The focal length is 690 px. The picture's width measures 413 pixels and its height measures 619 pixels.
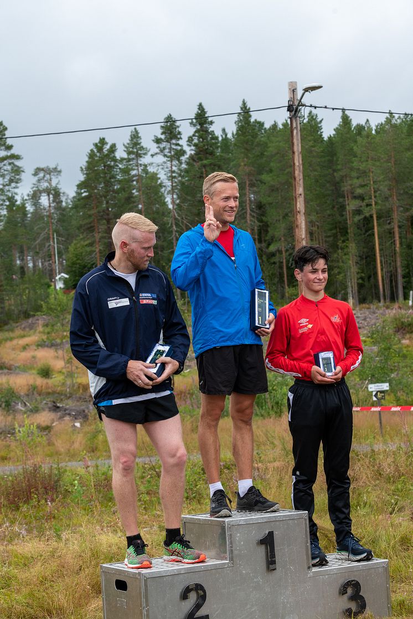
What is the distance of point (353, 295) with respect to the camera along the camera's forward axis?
60.9 meters

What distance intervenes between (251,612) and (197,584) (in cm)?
49

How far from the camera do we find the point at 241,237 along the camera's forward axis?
510 centimetres

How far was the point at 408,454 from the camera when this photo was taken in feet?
28.1

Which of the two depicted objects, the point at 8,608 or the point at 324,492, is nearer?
the point at 8,608

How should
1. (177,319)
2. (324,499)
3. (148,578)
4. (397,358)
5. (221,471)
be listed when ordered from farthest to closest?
(397,358)
(221,471)
(324,499)
(177,319)
(148,578)

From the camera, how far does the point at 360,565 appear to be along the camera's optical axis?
484 cm

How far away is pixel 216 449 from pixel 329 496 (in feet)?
3.06

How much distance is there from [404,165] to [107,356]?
54.3 metres

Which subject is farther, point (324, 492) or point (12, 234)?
point (12, 234)

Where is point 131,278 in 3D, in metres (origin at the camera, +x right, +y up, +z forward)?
(-0.49, 0.20, 4.50)

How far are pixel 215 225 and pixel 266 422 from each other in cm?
1018

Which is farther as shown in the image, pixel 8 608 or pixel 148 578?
pixel 8 608

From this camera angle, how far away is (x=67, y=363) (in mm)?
33438

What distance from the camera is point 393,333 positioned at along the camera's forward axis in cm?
1862

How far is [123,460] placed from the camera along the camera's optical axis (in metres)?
4.29

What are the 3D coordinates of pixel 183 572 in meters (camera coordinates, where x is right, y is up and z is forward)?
(-0.14, -1.56, 4.10)

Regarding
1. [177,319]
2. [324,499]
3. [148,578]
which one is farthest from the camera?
[324,499]

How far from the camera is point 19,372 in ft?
121

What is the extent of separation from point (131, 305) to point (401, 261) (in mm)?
58316

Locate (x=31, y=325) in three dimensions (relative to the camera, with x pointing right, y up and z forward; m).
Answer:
(-15.39, -1.41, 61.03)

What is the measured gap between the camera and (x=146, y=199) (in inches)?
2176

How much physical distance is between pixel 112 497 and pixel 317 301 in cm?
538
